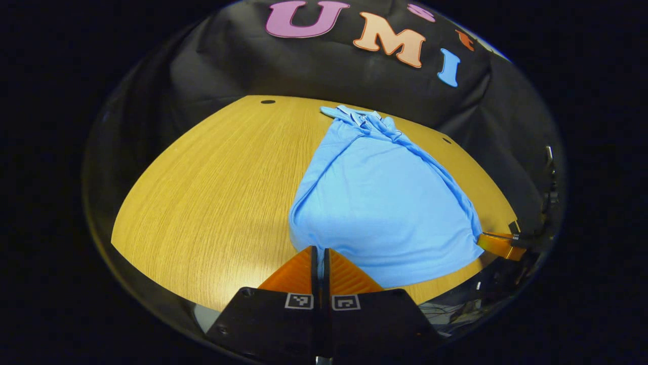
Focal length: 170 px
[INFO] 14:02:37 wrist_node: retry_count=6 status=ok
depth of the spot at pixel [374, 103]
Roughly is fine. Approximately 61 cm
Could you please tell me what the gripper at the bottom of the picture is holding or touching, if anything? Possibly the edge of the blue cloth
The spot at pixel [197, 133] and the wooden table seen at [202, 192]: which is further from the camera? The spot at pixel [197, 133]
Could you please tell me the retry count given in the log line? The retry count is 6.
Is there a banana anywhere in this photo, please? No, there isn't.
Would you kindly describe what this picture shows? A wide-angle view shows a light blue piece of fabric spread on a wood-grain table, with orange-fingered grippers nearby and colourful letters on a dark backdrop behind.
